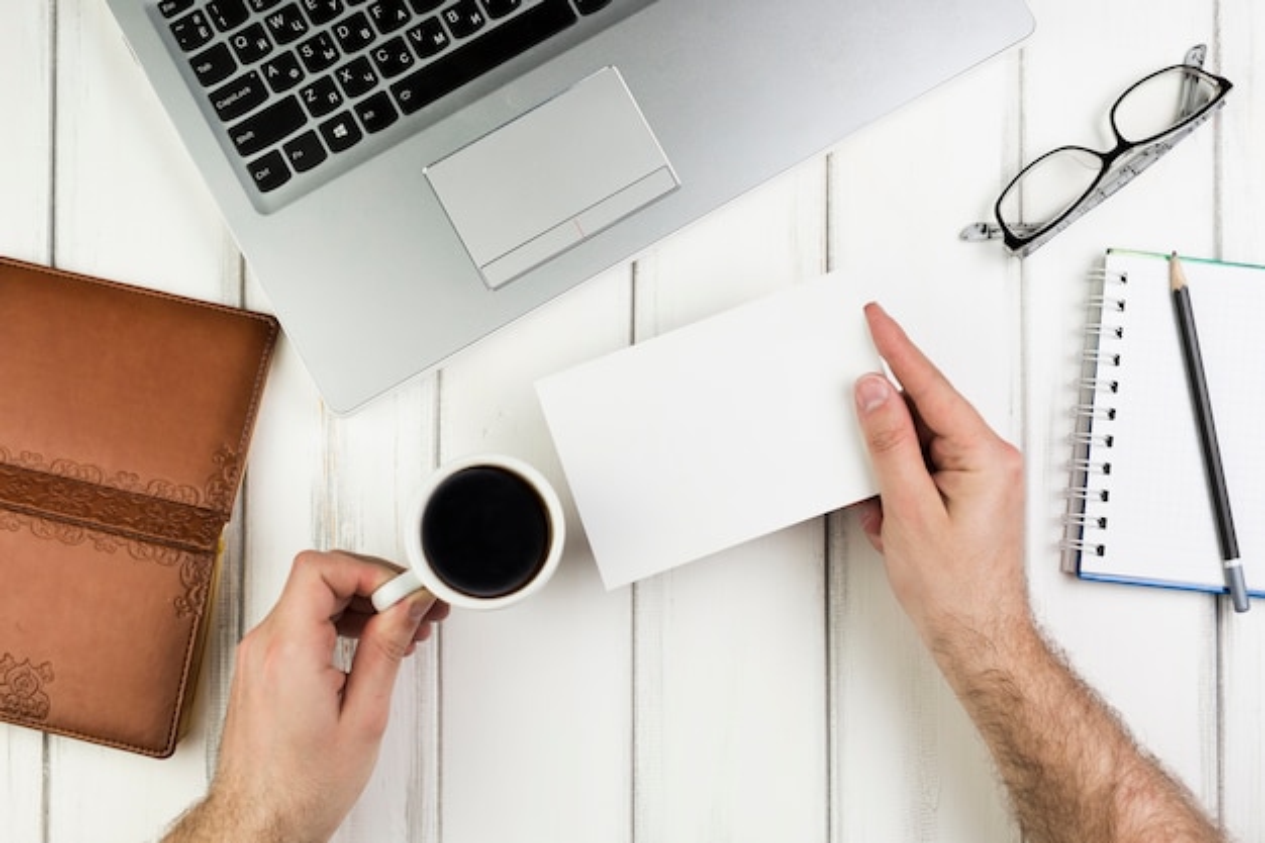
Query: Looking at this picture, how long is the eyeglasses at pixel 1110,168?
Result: Around 14.8 cm
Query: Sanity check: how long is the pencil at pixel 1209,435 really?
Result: Around 17.5 cm
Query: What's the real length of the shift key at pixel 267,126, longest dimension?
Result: Around 3.5 cm
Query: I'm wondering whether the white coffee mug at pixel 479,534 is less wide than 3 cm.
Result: Nope
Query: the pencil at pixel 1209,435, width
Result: Around 0.6 cm
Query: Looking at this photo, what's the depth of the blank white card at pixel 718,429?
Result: Around 81.2 cm
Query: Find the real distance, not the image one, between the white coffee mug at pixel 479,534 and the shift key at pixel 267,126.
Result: Around 20.9 cm
